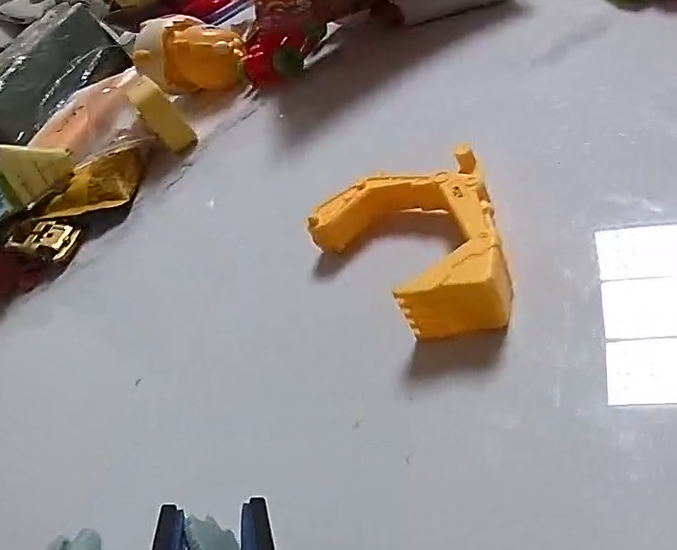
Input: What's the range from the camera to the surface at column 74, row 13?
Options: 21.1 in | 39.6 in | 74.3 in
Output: 21.1 in
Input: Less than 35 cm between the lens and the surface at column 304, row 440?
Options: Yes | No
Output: Yes
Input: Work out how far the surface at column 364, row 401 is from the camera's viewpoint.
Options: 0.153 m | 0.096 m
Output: 0.153 m
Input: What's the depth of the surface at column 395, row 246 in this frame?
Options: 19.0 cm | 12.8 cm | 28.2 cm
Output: 19.0 cm
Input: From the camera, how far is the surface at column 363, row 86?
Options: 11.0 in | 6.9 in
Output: 11.0 in
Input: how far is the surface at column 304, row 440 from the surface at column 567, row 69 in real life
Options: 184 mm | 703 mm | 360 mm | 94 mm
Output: 184 mm
